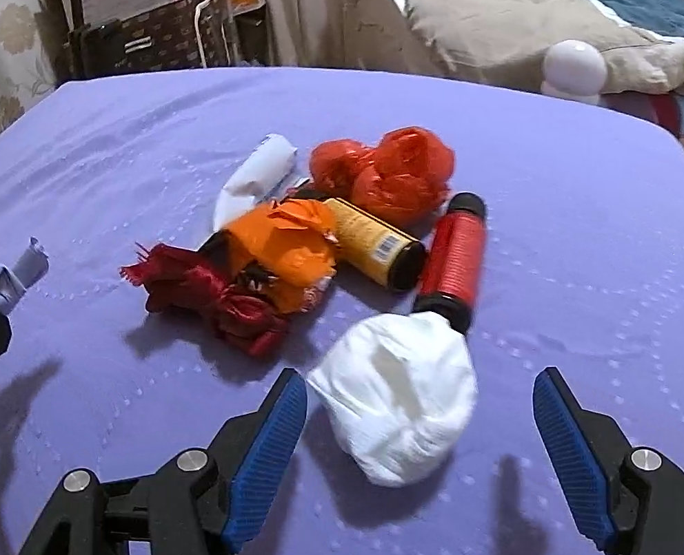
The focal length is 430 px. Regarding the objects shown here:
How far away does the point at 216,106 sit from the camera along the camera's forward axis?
13.28 inches

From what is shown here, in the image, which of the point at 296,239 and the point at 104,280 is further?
the point at 104,280

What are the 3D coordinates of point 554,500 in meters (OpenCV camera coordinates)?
(0.063, 0.072, 0.108)

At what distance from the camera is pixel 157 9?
843mm

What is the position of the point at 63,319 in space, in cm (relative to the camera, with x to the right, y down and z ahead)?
(-14.9, 2.2, 18.9)

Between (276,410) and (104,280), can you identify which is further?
(104,280)

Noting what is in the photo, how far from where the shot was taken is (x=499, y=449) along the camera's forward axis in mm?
124

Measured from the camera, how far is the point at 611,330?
145mm

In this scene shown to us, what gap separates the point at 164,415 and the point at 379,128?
221mm

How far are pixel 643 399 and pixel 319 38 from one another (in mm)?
1998

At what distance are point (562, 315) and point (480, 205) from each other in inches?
2.44

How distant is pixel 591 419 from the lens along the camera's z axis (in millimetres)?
79

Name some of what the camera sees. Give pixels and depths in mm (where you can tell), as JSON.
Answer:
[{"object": "white crumpled wad", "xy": [400, 404], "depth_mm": 110}, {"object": "white packet", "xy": [256, 177], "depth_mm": 207}, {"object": "red bottle", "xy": [456, 256], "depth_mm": 157}, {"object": "bed", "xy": [662, 12]}, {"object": "orange bag", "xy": [283, 246], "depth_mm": 156}, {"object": "dark red wrapper", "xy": [207, 294], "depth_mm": 159}]

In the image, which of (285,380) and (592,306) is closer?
(285,380)

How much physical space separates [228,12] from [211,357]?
158.0cm

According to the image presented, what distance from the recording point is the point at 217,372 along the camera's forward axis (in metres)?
0.16

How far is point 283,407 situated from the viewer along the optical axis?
0.10m

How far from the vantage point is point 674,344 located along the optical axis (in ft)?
0.44
